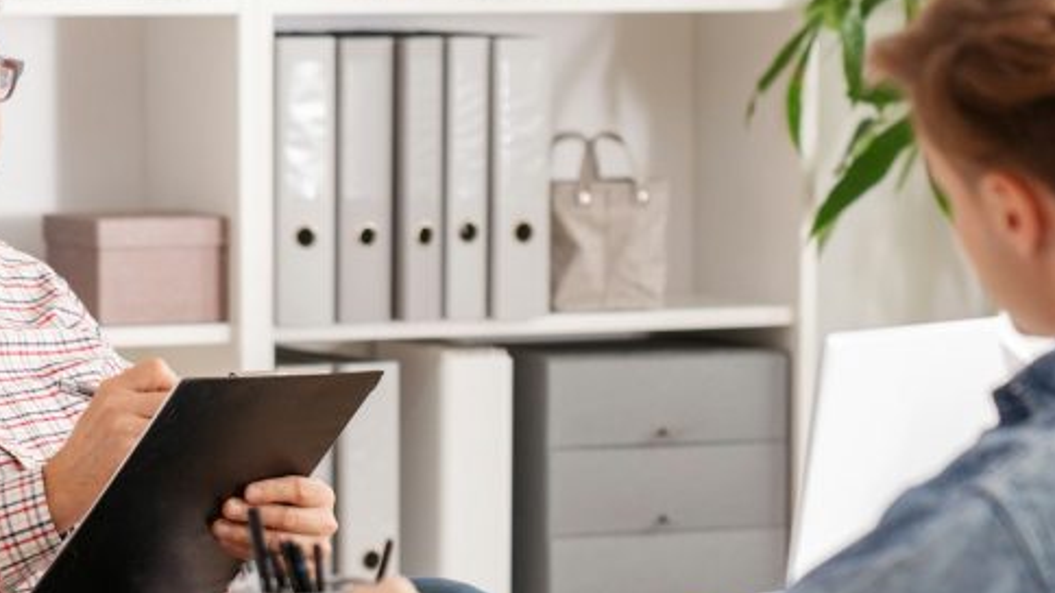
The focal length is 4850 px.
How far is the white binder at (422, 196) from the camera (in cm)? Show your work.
Opposite edges: (420, 34), (418, 322)
True span ≈ 35.4 cm
Apparent span = √((420 - 418)² + (322 - 34)²) = 288 px
Distance from the camera = focal length · true span / apparent span = 4850 · 35.4 / 288 = 596.1 cm
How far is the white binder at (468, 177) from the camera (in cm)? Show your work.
Opposite edges: (466, 34), (464, 322)
True span ≈ 35.6 cm
Apparent span = √((466 - 464)² + (322 - 34)²) = 288 px
Distance from the camera = focal length · true span / apparent span = 4850 · 35.6 / 288 = 599.5 cm
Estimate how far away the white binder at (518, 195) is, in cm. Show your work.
Opposite edges: (520, 34), (518, 321)
True span ≈ 35.8 cm
Apparent span = √((520 - 518)² + (321 - 34)²) = 287 px
Distance from the camera = focal length · true span / apparent span = 4850 · 35.8 / 287 = 605.0 cm
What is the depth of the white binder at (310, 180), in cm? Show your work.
Opposite edges: (304, 34), (304, 328)
True span ≈ 35.5 cm
Apparent span = 328 - 34 = 294 px
Distance from the camera = focal length · true span / apparent span = 4850 · 35.5 / 294 = 585.6 cm
